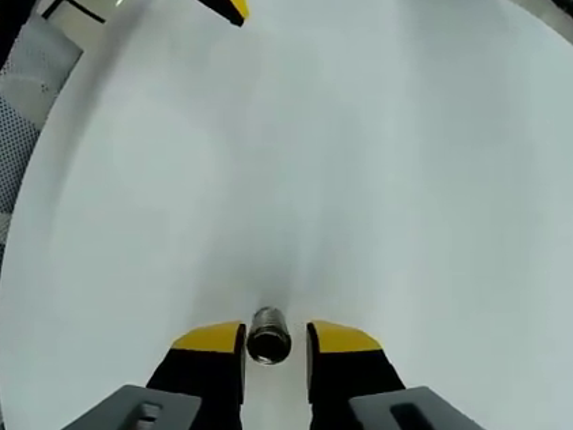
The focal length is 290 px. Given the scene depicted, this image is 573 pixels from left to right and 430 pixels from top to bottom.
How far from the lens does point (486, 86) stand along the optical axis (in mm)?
195

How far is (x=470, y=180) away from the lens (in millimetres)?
172

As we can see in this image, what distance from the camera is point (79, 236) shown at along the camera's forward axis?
149 mm

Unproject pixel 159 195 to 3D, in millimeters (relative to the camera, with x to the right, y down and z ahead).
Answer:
(-74, -11, 158)

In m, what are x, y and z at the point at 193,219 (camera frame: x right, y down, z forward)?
(-0.052, 0.003, 0.156)

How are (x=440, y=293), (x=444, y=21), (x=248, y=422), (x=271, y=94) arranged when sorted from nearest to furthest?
(x=248, y=422)
(x=440, y=293)
(x=271, y=94)
(x=444, y=21)

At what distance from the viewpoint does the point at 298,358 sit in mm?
142

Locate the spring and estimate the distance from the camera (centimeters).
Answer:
(268,336), 10.3 centimeters

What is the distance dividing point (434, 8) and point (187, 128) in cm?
27.9

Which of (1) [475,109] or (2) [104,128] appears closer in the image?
(2) [104,128]

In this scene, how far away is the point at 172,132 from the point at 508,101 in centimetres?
28.7

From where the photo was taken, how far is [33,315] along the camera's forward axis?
0.133 metres

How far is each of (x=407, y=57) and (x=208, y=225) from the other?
7.76 inches

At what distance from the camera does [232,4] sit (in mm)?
104

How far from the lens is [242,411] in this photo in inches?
5.24

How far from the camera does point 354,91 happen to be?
18.2cm

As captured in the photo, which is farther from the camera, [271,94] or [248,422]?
[271,94]
